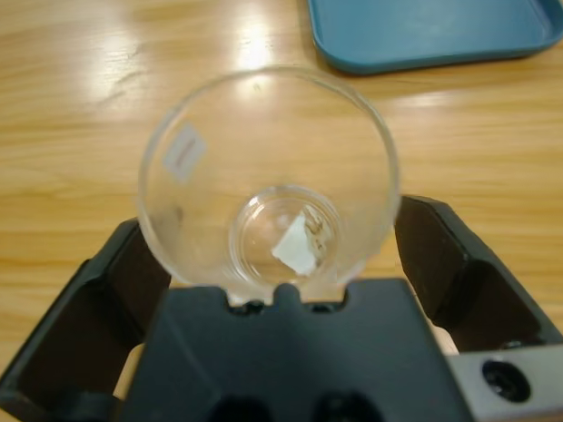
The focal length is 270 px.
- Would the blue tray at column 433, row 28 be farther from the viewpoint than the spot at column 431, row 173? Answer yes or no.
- Yes
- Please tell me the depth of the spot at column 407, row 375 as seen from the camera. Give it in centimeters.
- Around 4.1 cm
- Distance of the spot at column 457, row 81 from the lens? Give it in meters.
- Around 0.177 m
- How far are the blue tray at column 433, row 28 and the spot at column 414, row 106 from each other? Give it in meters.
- Around 0.066 m
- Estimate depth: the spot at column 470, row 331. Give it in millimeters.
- Around 76 mm
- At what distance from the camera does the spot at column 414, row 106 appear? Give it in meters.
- Around 0.174 m
